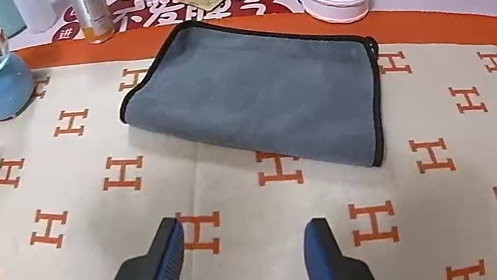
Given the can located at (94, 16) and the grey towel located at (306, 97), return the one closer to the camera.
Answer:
grey towel
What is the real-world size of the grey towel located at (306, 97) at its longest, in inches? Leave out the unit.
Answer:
11.5
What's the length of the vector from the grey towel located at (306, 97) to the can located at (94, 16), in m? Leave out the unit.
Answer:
0.339
